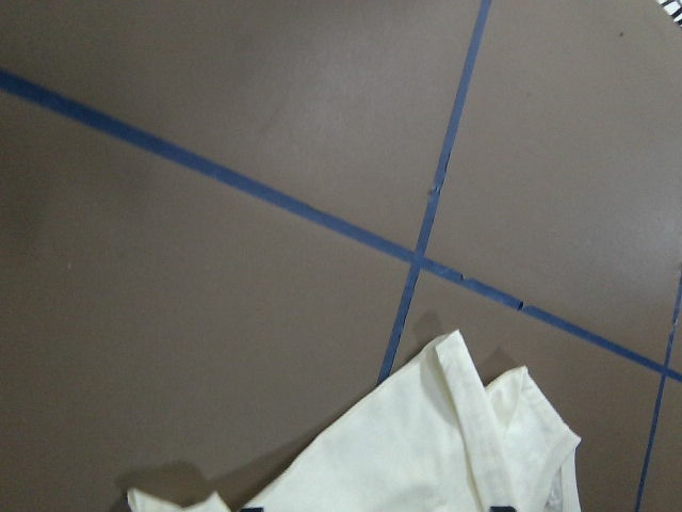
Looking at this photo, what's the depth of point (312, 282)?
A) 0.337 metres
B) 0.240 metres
A) 0.337 metres

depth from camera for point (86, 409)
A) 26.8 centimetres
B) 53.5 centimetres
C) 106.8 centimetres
A) 26.8 centimetres

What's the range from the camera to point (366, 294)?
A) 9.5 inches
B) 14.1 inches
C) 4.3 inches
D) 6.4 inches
B) 14.1 inches

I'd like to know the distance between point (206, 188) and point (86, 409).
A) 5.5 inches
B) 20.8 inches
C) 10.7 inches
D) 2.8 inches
A) 5.5 inches

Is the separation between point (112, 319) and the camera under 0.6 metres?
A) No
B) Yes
B) Yes

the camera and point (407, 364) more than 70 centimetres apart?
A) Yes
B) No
B) No

